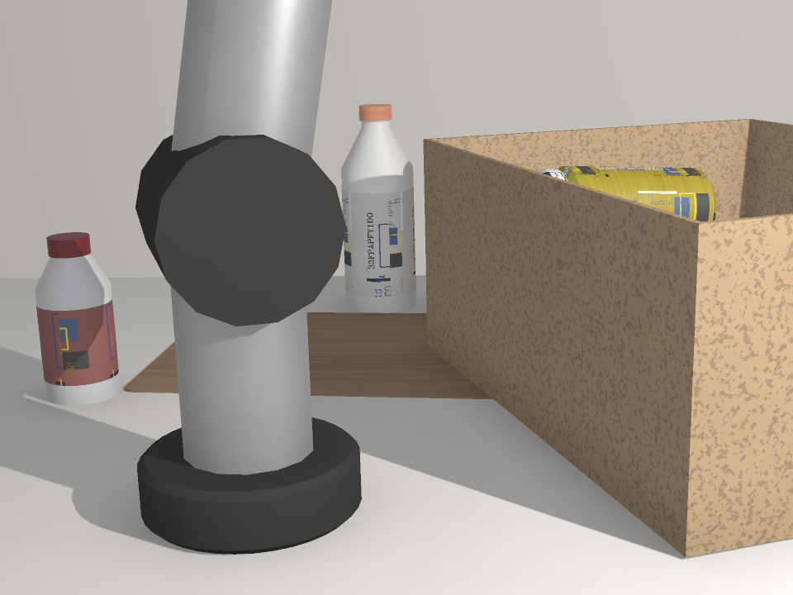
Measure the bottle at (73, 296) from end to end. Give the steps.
True span ~ 12.4 cm
Opposite edges: (67, 233), (84, 404)
Span in pixels = sqrt((84 - 67)**2 + (404 - 233)**2) = 172 px
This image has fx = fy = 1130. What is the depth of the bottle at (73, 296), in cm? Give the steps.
Depth = focal length * true span / span in pixels = 1130 * 12.4 / 172 = 81.5 cm
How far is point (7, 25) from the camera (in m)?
4.001
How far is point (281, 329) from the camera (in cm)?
59.1
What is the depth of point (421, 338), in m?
0.956
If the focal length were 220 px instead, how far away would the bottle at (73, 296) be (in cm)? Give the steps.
Depth = focal length * true span / span in pixels = 220 * 12.4 / 172 = 15.9 cm
